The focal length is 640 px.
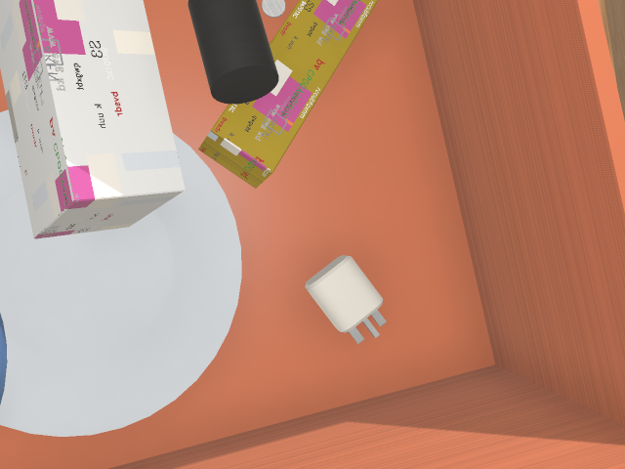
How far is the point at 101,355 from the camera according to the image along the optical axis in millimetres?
483

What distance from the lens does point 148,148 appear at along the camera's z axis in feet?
1.252

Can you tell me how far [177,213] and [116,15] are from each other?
15.4 centimetres

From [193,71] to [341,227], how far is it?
6.60 inches

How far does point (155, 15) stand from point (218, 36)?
0.475 feet

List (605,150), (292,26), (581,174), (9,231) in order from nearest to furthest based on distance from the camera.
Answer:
(605,150) → (581,174) → (292,26) → (9,231)

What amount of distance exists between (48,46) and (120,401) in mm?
256

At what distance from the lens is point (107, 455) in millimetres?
487

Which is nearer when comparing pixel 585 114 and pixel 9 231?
pixel 585 114

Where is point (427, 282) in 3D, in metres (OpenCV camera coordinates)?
(0.093, 0.039, 0.519)

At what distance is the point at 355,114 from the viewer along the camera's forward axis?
1.685 ft

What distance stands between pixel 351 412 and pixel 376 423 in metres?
0.041

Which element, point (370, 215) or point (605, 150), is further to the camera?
point (370, 215)

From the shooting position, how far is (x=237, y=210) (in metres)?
0.501

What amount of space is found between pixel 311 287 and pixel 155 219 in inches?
5.14

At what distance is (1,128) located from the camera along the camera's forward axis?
18.25 inches

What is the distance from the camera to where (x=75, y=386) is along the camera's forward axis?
18.70 inches

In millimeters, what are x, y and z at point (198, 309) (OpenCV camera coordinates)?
(-86, 57, 484)

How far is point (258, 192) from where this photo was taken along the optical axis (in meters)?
0.503

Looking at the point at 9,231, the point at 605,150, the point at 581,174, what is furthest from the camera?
the point at 9,231

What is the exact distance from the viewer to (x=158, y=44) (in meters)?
0.495

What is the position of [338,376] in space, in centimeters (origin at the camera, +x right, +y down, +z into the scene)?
(2.1, 11.3, 50.9)

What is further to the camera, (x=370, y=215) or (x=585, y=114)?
(x=370, y=215)
